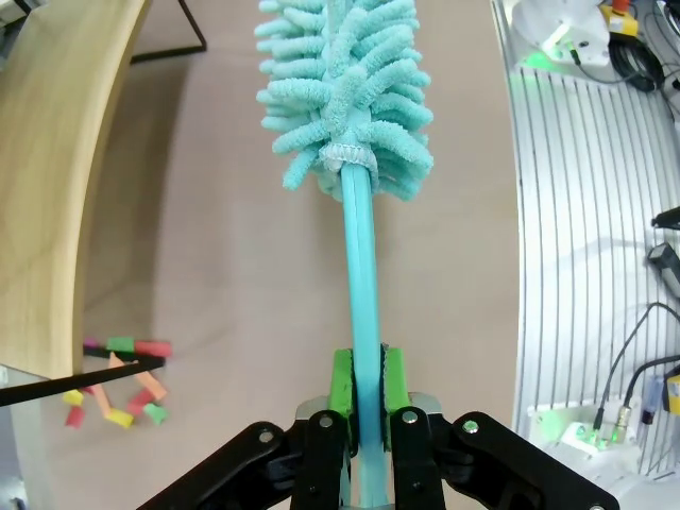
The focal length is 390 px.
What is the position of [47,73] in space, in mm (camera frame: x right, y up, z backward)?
(-294, 186, -267)

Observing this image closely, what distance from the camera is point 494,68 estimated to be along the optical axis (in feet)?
1.439

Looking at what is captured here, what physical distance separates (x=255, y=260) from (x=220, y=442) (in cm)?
20.7

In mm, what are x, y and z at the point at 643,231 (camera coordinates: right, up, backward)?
(550, 56, -555)

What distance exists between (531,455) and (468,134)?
16.12 inches

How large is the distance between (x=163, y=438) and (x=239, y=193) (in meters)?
0.296

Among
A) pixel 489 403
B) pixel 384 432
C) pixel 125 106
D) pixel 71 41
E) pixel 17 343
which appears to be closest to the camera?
pixel 384 432

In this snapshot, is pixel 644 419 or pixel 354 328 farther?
pixel 644 419

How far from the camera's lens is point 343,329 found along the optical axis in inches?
15.61

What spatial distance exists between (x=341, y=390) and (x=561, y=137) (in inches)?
25.71

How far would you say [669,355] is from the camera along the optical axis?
0.514 m

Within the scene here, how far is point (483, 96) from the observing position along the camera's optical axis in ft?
1.418

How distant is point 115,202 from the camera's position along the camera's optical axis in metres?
0.416

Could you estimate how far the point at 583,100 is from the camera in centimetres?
59.1

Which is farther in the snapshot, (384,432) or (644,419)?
(644,419)

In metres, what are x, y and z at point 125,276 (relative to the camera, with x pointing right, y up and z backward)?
(-0.256, -0.018, -0.404)

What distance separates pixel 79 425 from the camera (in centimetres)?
37.8

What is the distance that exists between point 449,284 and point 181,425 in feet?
1.110

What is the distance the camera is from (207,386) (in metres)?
0.388

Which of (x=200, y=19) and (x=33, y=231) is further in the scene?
(x=200, y=19)

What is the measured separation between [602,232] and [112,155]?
2.494ft

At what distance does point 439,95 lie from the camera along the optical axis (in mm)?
432

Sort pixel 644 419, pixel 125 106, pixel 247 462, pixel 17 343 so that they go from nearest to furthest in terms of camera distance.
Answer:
pixel 247 462 → pixel 17 343 → pixel 125 106 → pixel 644 419
